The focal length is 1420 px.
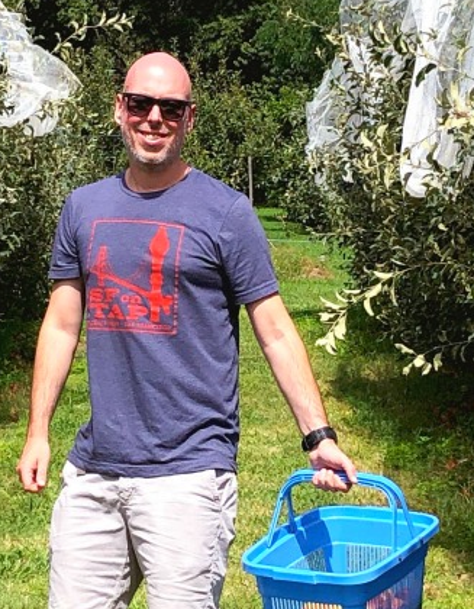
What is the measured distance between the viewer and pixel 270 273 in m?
3.56

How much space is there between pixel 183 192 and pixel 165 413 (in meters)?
0.56

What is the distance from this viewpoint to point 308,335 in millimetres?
12558

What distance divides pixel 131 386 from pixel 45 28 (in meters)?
28.5

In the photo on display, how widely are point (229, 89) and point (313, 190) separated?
12700 millimetres

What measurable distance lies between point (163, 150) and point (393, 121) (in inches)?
193

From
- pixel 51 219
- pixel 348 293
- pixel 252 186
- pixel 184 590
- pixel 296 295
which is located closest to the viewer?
pixel 184 590

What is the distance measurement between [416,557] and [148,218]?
108cm

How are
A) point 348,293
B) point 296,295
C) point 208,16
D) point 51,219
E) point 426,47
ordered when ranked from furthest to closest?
point 208,16, point 296,295, point 51,219, point 426,47, point 348,293

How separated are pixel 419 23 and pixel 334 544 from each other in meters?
3.74

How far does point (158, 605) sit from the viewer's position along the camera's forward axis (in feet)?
11.2

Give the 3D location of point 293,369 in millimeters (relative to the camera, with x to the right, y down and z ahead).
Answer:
(141, 160, 3560)

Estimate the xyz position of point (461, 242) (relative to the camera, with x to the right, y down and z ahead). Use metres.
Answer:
(1.09, -0.30, 6.92)

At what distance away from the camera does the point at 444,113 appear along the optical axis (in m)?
6.27

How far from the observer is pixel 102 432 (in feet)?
11.5

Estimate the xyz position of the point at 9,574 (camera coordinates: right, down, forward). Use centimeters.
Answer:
(-94, 112, 588)

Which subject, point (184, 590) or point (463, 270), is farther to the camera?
point (463, 270)

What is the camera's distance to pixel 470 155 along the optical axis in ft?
20.1

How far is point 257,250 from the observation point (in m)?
3.55

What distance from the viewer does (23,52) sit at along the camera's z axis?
9062 millimetres

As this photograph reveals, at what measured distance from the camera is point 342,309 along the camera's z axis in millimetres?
4530

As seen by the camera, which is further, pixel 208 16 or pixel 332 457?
pixel 208 16

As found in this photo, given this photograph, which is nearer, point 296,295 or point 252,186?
point 296,295
